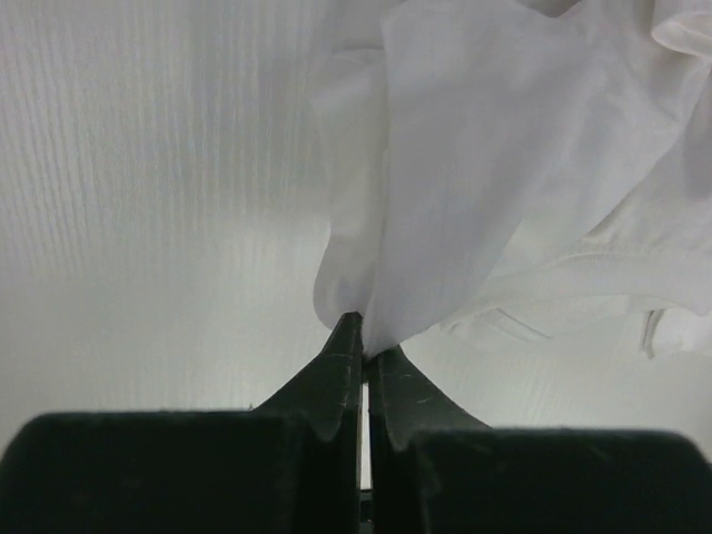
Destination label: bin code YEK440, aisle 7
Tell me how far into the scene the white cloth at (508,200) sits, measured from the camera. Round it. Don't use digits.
fourteen centimetres
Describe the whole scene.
A dark two-fingered gripper reaches in from the bottom of the view, with its tips meeting at a piece of white fabric. The rumpled fabric spreads toward the upper right over a plain, pale surface.
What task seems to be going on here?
The gripper seems to be handling a piece of fabric, perhaps to fold or move it.
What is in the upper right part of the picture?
A crumpled white cloth item
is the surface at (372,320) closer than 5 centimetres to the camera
no
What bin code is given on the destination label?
The bin code is YEK440.
